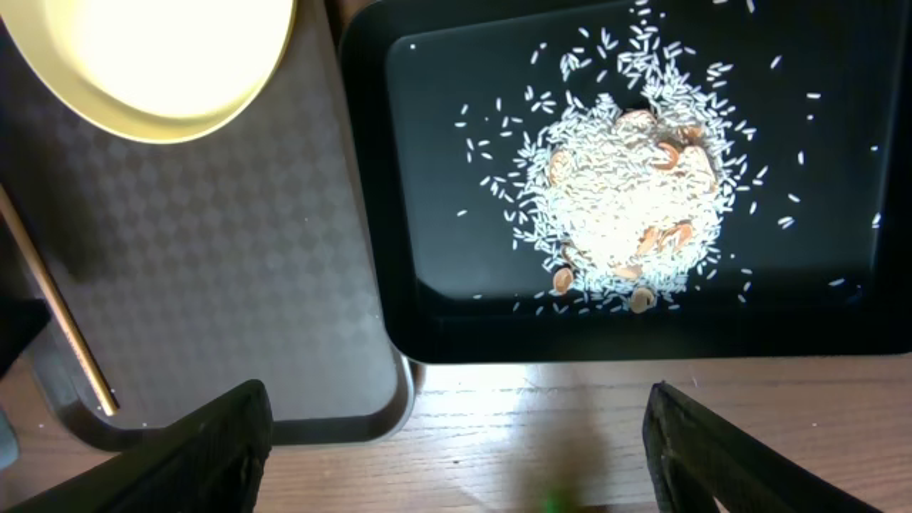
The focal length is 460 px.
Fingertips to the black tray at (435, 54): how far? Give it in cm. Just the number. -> 21.0
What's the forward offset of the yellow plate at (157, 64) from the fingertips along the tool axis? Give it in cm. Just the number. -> 22.8
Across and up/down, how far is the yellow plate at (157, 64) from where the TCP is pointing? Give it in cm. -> left 18.0 and up 6.0
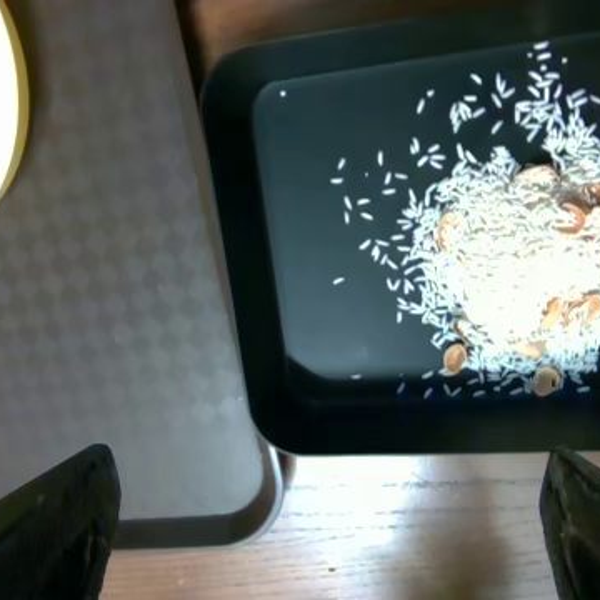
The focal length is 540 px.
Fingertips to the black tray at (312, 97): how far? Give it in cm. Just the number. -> 20.7
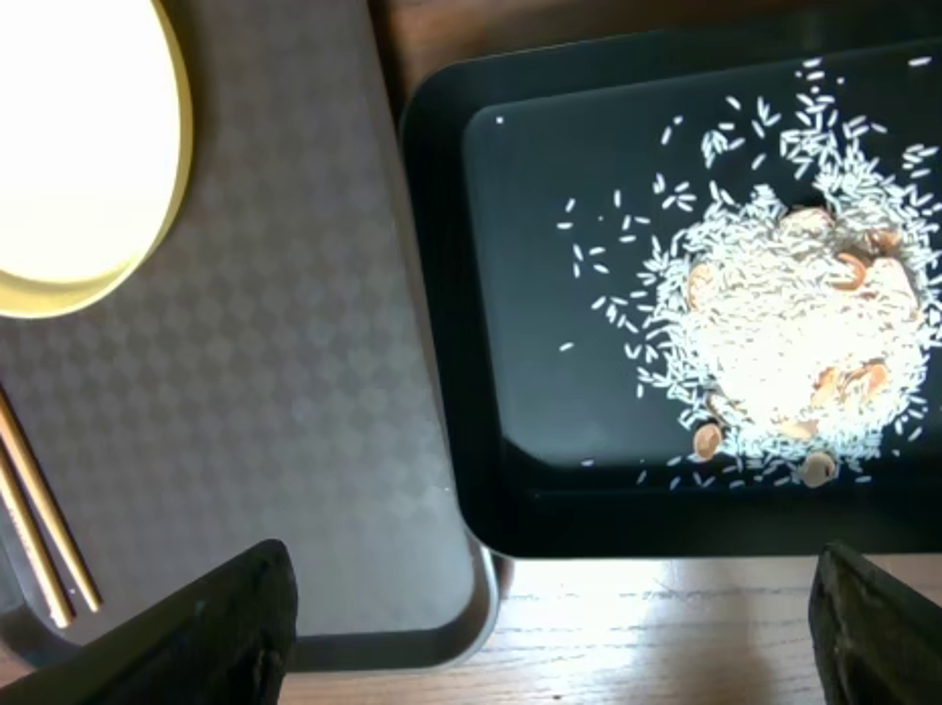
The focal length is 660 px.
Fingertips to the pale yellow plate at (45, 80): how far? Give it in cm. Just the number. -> 32.5
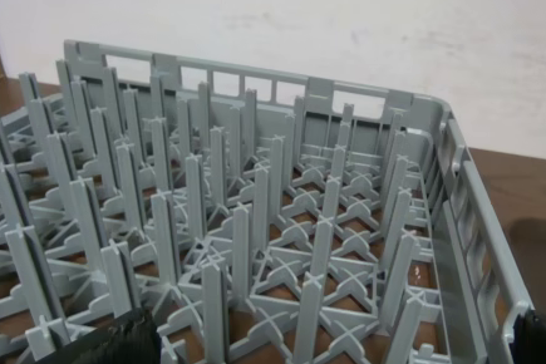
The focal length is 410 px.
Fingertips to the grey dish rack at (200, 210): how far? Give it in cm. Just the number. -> 25.9
